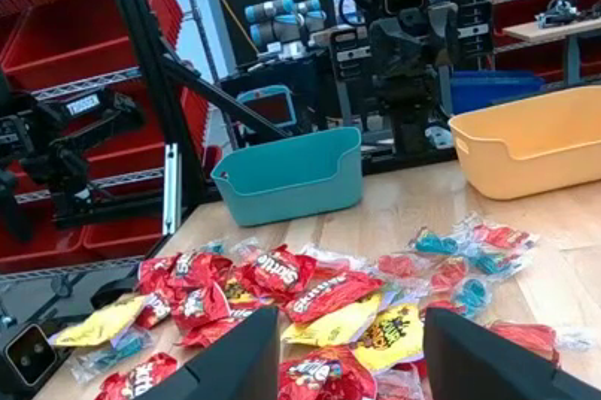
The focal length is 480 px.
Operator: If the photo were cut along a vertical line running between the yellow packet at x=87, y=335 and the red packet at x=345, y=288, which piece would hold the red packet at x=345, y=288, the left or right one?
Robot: Right
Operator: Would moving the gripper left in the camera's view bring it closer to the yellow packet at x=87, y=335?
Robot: Yes
